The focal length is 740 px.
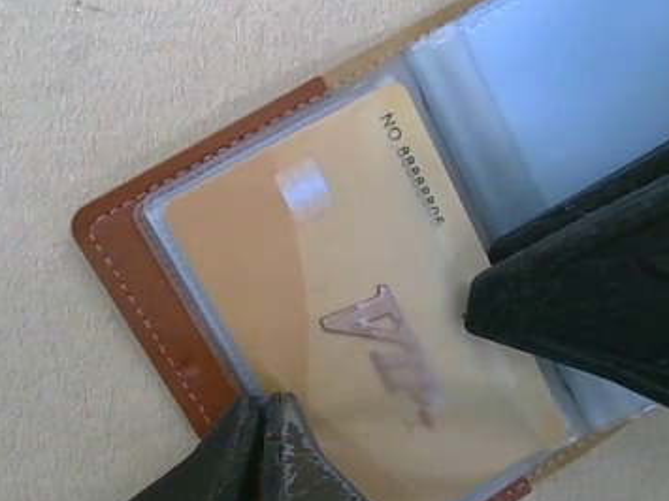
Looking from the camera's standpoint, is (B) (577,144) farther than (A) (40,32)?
Yes

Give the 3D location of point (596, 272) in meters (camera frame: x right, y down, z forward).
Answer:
(0.046, 0.004, 0.131)

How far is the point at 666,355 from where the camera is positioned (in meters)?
0.13

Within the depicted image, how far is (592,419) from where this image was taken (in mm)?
167

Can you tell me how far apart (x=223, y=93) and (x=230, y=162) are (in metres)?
0.01

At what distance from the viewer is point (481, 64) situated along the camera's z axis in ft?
0.53

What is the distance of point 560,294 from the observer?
0.14 meters

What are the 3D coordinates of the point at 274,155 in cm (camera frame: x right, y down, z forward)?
(-1.2, -1.9, 14.8)

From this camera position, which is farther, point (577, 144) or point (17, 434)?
point (577, 144)

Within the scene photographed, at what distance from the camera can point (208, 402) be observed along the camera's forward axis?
150mm

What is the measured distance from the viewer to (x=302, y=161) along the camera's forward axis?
5.87 inches

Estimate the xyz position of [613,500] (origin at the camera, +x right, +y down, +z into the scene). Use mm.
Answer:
(68, 61, 178)

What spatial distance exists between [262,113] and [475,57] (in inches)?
1.87

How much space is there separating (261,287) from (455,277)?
4.1cm

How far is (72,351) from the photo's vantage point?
146 millimetres

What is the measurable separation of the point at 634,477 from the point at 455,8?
11.9 cm

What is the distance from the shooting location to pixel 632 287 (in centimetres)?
12.8

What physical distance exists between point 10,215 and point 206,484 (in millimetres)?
78

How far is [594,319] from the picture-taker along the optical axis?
0.13 m
